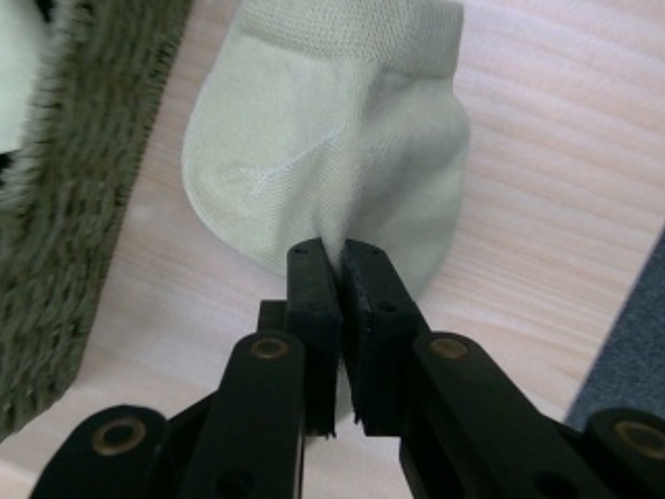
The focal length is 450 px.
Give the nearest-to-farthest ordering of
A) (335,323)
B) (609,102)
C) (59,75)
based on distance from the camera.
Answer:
(335,323), (59,75), (609,102)

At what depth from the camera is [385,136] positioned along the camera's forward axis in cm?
12.0

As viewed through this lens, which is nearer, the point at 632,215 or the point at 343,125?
the point at 343,125

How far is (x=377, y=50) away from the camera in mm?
111

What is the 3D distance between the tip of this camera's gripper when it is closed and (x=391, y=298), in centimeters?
3.0

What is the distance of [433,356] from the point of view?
73 mm

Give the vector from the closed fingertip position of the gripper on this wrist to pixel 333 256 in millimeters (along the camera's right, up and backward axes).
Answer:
(1, 4, -12)

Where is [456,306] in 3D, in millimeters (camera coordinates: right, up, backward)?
(48, -22, -182)

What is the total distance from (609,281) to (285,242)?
12.5 centimetres

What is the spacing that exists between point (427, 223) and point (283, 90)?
70 mm

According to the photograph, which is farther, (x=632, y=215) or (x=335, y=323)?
(x=632, y=215)

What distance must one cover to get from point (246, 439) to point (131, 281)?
150 mm

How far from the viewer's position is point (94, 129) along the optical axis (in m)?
0.132

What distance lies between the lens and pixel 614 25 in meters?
0.165

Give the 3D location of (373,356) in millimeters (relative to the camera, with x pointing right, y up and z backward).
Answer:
(7, -19, -81)

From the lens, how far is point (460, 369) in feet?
0.229

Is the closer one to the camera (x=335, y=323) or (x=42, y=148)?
(x=335, y=323)

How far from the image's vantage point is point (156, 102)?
168 millimetres

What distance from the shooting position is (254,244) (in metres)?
0.153

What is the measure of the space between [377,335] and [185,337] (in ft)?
0.426

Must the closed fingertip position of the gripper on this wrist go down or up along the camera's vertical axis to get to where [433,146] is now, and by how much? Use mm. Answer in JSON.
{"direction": "up", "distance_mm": 38}

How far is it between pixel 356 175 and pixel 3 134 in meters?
0.138

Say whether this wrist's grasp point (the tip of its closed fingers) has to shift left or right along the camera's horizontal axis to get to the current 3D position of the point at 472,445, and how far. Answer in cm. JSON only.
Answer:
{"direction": "right", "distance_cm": 1.8}

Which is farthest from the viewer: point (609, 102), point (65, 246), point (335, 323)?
point (609, 102)

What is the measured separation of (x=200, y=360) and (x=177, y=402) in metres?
0.023

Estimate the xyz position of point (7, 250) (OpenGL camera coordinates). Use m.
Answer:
(-0.087, 0.000, -0.113)

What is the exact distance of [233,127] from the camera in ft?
0.498
